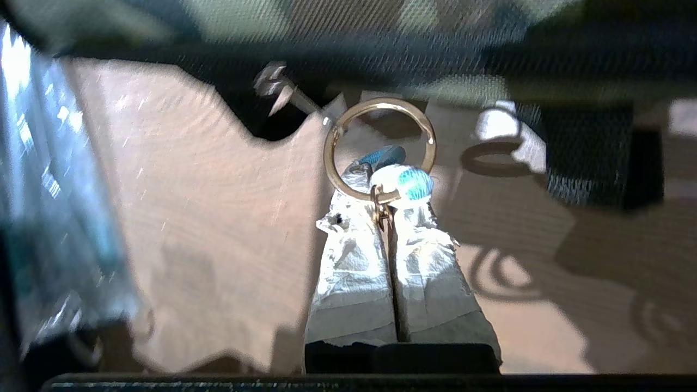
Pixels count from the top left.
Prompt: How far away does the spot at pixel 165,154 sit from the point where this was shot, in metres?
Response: 0.381 m

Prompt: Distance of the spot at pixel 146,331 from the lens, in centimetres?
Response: 51.4 cm

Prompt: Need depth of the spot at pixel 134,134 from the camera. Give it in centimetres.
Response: 39.7 cm

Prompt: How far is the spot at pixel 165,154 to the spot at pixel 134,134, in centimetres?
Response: 5.3 cm

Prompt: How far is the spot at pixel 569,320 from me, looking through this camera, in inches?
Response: 9.2 in

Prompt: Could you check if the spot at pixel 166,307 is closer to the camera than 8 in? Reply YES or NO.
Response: NO

